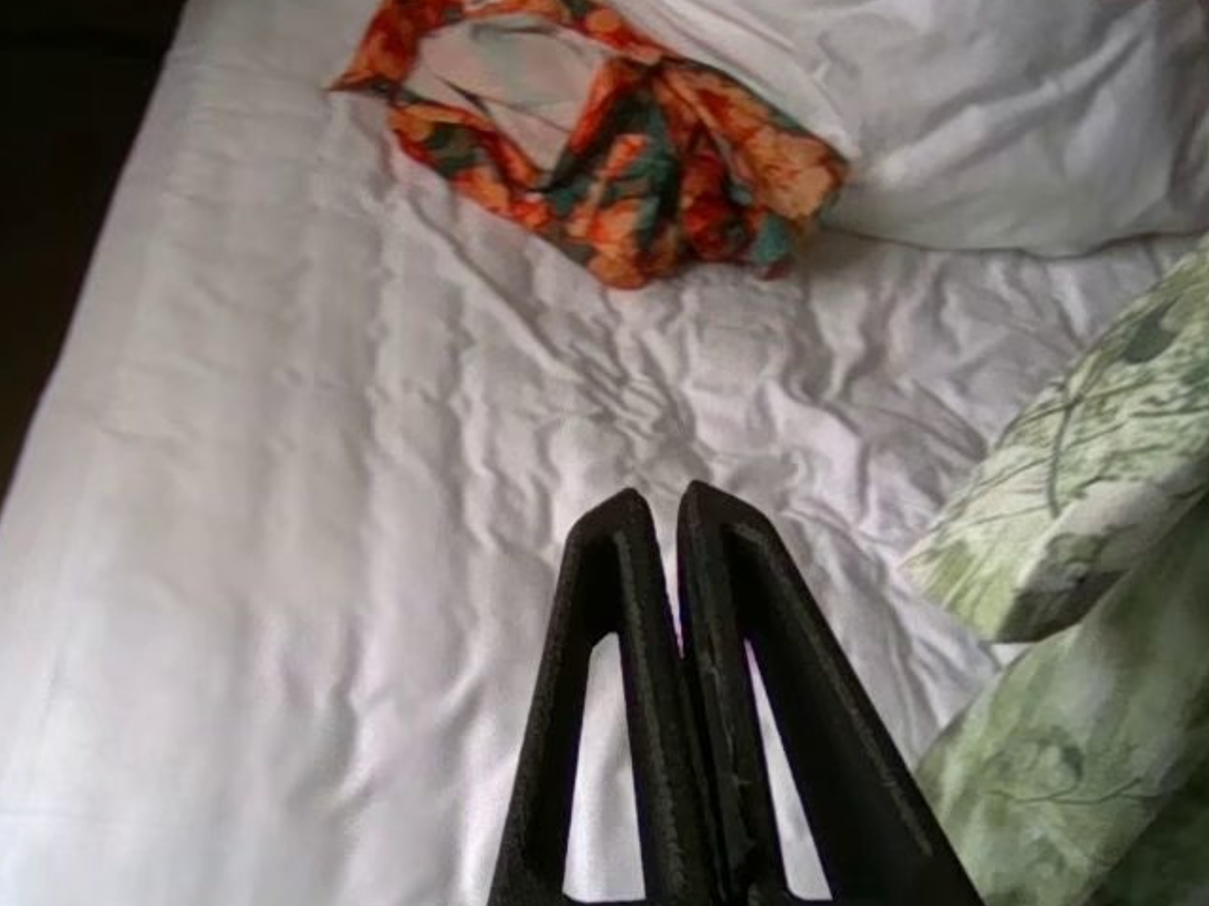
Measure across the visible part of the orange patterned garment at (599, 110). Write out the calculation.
Real size ≈ 19.6 cm
Edges: (523, 227), (648, 35)
Size in the image = √((648 - 523)² + (227 - 35)²) = 229 px
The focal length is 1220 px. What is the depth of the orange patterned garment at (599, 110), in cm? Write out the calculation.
Distance from the camera = focal length × real size / size in the image = 1220 × 19.6 / 229 = 104.4 cm
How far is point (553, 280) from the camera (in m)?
1.010
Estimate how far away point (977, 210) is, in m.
1.100
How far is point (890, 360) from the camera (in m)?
1.027
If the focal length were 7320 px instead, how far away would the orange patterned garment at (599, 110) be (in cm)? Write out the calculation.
Distance from the camera = focal length × real size / size in the image = 7320 × 19.6 / 229 = 626.5 cm
